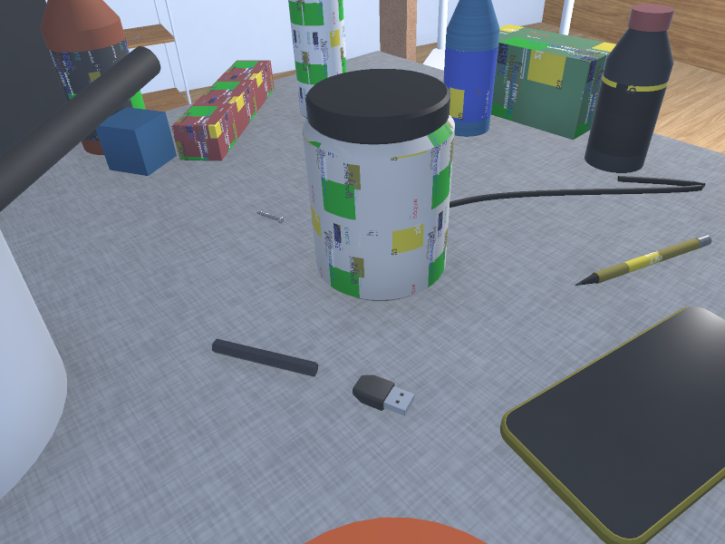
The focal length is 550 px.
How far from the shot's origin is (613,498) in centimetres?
23.4

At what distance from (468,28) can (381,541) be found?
442 millimetres

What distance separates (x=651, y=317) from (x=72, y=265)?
389 millimetres

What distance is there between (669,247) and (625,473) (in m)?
0.195

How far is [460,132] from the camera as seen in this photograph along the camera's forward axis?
0.548 meters

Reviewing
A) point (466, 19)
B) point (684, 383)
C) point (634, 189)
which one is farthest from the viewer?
point (466, 19)

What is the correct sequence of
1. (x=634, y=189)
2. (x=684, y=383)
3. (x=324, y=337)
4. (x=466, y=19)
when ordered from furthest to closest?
1. (x=466, y=19)
2. (x=634, y=189)
3. (x=324, y=337)
4. (x=684, y=383)

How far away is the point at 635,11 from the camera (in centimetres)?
41.9

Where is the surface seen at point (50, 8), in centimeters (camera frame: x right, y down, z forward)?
(-26.9, -22.7, 47.8)

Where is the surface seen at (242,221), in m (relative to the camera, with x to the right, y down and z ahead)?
(-0.095, -0.040, 0.437)

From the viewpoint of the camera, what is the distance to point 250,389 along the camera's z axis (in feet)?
0.984

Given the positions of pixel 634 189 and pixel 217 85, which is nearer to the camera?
pixel 634 189

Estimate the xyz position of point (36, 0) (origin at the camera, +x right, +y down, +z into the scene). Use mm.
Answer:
(-792, -660, 1348)

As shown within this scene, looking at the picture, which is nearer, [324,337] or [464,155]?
[324,337]

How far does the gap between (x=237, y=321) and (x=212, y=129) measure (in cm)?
23.6

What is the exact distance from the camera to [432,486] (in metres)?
0.250

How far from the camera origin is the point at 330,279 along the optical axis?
355 millimetres

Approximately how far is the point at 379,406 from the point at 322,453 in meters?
0.037

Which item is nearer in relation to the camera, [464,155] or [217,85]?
[464,155]

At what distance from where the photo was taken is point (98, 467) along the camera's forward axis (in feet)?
0.868

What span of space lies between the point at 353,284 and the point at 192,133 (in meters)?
0.263

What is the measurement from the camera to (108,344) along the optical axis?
331mm

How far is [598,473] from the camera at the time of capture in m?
0.243
